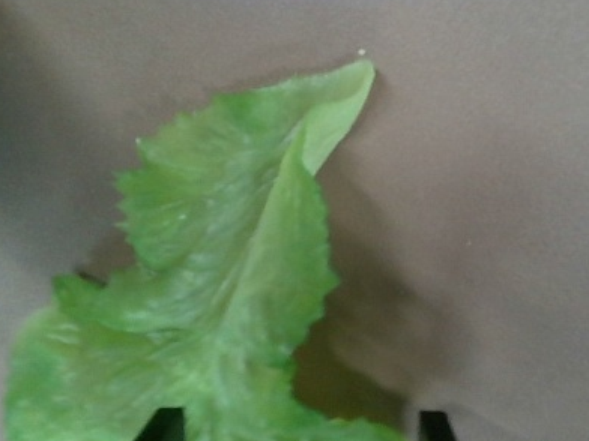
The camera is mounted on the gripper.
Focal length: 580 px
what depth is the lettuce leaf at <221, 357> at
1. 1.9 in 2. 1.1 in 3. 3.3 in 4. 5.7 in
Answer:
4
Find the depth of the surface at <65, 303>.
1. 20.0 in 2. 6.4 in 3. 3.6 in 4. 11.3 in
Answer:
2
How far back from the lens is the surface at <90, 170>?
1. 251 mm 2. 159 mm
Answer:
2
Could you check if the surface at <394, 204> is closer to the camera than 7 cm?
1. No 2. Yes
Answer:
1
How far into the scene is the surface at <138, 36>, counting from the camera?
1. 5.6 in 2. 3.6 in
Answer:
1
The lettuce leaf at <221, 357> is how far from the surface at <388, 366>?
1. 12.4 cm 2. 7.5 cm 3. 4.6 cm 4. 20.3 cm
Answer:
3
